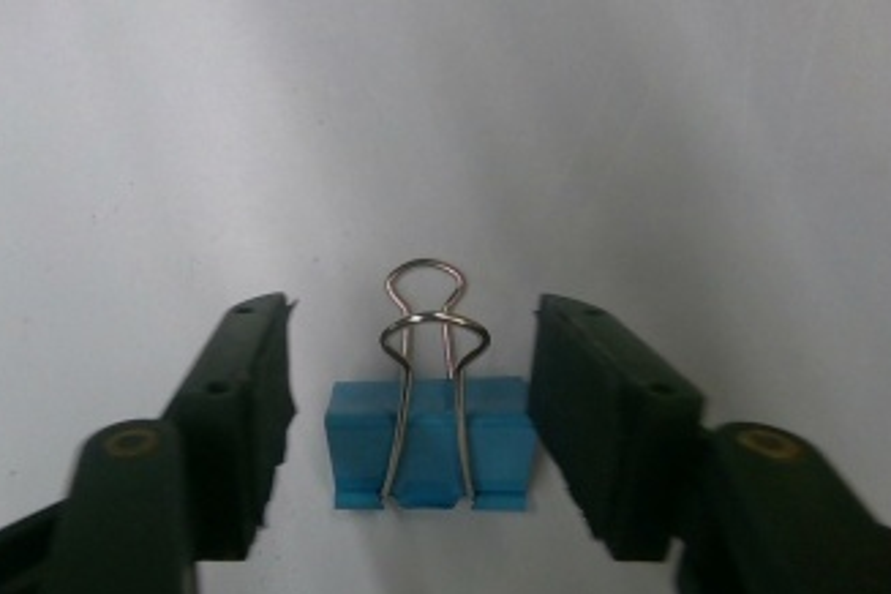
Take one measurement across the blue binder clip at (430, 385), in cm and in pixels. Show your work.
Actual size ≈ 5.5 cm
Endpoints: (429, 504), (433, 258)
Size in the image = √((433 − 429)² + (504 − 258)²) = 246 px
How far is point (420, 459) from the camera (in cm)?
12.2
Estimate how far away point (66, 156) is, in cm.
15.0
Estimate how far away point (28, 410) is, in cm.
14.5
